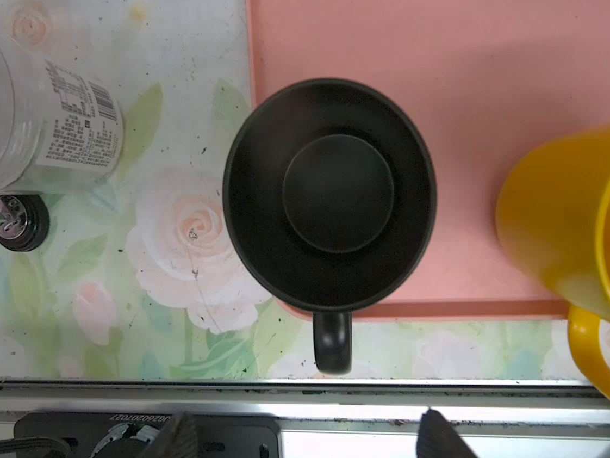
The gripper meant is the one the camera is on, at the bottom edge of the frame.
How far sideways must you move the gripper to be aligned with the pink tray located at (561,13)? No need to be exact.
0.14 metres right
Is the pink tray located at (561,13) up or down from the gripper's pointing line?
up
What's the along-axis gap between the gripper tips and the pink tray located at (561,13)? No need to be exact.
approx. 0.18 metres
